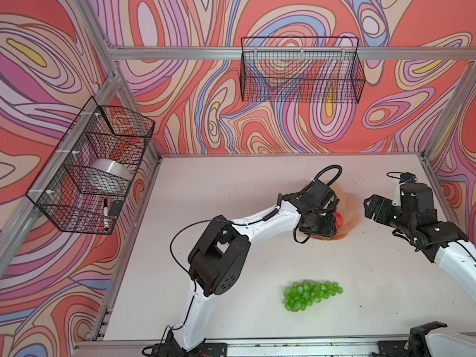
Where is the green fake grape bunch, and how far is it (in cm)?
(300, 295), 80.9 cm
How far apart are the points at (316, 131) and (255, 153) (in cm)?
28.9
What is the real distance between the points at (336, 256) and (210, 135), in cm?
70.2
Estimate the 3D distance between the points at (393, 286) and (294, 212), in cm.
46.2
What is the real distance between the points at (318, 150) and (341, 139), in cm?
11.1
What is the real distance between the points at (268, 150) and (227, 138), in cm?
18.8
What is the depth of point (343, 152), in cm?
127.7
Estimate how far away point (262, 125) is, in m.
1.173
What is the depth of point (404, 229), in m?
0.660
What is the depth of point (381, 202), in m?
0.736
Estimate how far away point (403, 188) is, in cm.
64.3
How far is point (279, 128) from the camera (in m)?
1.183
